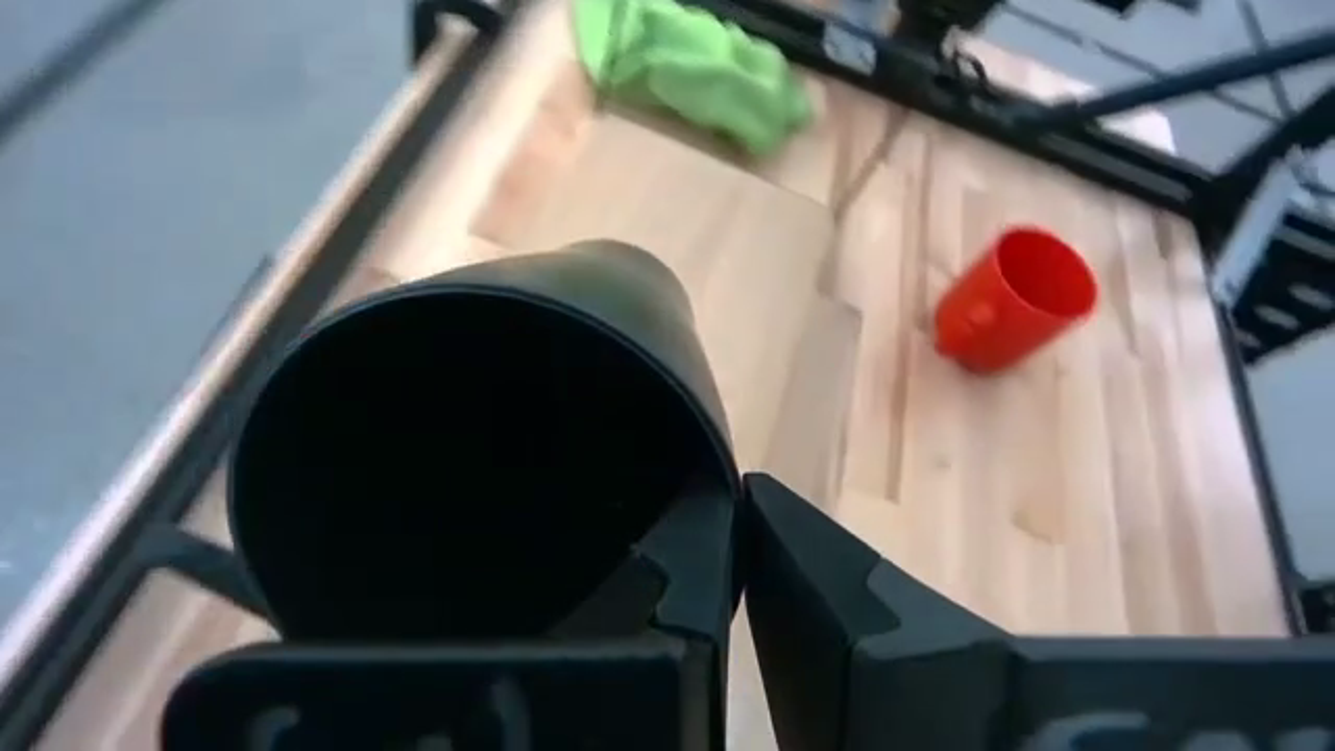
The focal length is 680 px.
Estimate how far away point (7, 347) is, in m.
1.22
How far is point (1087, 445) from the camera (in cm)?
51.2
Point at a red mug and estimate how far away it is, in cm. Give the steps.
Pixel: (981, 326)
Edge pixels: (956, 360), (1072, 248)
Apparent size = √((1072 − 956)² + (360 − 248)²) = 161 px
Physical size ≈ 12.0 cm
Distance = focal length × physical size / apparent size = 680 × 12.0 / 161 = 50.7 cm
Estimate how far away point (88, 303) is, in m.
1.29
